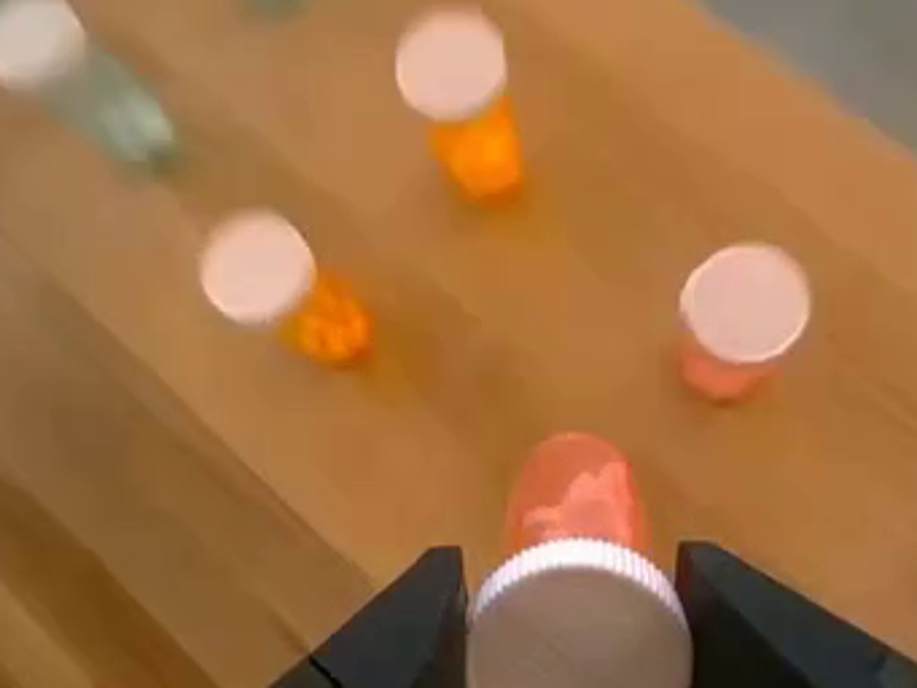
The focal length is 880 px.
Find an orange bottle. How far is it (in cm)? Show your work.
Position in the image: (579, 635)
Endpoints: (477, 599), (676, 599)
Span in pixels = 676 - 477 = 199 px
Real span: about 2.1 cm
Depth = focal length * real span / span in pixels = 880 * 2.1 / 199 = 9.3 cm
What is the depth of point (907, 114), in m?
1.226
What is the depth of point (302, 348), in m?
0.260
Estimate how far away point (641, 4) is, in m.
0.271
